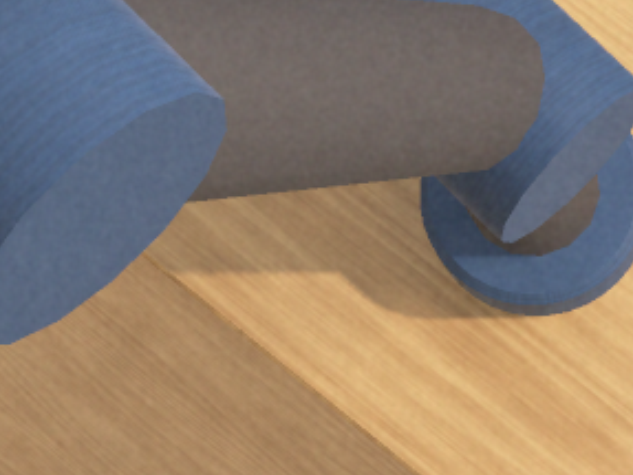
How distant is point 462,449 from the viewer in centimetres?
97.5

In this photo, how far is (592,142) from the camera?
78.2 centimetres

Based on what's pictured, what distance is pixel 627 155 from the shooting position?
0.95m

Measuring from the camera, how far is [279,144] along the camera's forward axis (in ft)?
1.91

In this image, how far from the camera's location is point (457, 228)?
958 mm
